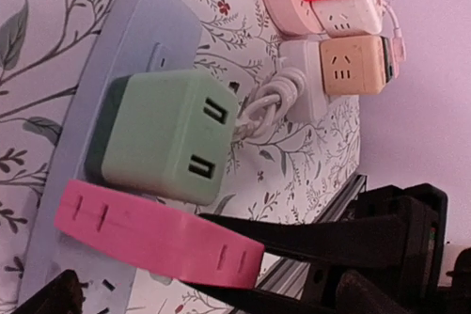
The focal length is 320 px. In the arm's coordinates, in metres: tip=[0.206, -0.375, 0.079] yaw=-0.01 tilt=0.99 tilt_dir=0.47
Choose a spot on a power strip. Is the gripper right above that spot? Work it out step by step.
Power strip: pixel (151, 33)
Going straight down, the gripper lands at: (110, 251)
Gap right in the image: about 0.023 m
Gap up in the image: about 0.093 m
Image right, in the arm's axes = (cos(yaw), sin(yaw)) = (cos(-0.01), sin(-0.01)) = (1.000, -0.010)
Image up, in the arm's axes = (-sin(yaw), cos(yaw)) = (0.010, 1.000)
Move = gap right * image right + gap up * image up = 0.023 * (1.000, -0.010) + 0.093 * (0.010, 1.000) = (0.024, 0.093) m
Target = tip + move = (0.206, -0.375) + (0.024, 0.093) = (0.230, -0.282) m
Distance to move = sqrt(0.024^2 + 0.093^2) = 0.096 m
Lined up (within 0.02 m)? 0.096 >= 0.02, so no
